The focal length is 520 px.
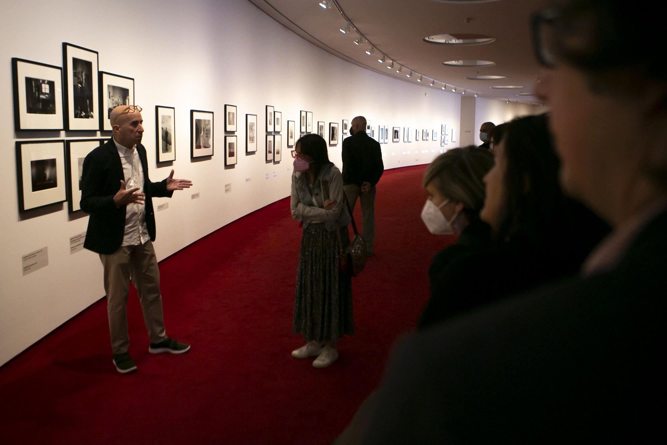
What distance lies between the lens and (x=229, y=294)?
7020 mm

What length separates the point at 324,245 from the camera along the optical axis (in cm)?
479

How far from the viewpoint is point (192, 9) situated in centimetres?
940

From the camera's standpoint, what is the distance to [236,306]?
259 inches

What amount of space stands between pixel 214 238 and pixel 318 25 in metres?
7.87

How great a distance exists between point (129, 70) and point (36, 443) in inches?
206

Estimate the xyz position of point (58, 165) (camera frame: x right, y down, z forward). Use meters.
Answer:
(-2.93, -0.61, 5.55)

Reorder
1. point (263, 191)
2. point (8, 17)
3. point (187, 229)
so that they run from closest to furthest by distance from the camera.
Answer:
1. point (8, 17)
2. point (187, 229)
3. point (263, 191)

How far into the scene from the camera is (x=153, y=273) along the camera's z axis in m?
5.07

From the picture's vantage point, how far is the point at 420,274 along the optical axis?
810 centimetres

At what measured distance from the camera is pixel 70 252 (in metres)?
5.95

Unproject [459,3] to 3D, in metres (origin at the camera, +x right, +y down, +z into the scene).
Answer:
(3.08, -5.37, 12.77)

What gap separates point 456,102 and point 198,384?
40.2 meters

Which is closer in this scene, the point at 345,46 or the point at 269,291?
the point at 269,291

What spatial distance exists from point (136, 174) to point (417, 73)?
2484cm

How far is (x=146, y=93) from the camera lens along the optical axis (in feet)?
26.0

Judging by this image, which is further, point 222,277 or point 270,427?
point 222,277

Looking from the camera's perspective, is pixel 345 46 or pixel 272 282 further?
pixel 345 46

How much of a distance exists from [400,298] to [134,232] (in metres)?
3.55

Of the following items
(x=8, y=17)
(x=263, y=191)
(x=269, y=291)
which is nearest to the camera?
(x=8, y=17)

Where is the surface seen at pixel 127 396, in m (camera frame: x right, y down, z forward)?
(-1.71, 1.44, 4.32)

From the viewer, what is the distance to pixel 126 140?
477 centimetres

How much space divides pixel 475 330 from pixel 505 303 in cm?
4
